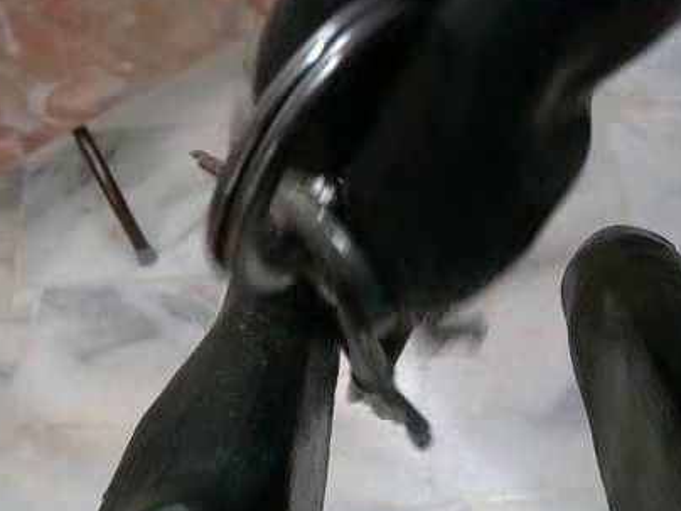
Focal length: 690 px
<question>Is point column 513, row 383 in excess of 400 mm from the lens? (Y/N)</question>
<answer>Y.</answer>
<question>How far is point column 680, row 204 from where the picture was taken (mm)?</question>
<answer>That's 968 mm.</answer>
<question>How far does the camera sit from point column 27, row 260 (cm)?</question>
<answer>I'd say 106 cm.</answer>
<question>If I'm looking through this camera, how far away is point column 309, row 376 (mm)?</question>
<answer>Close to 67 mm.</answer>
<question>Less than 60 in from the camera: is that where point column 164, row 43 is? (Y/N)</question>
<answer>Y.</answer>
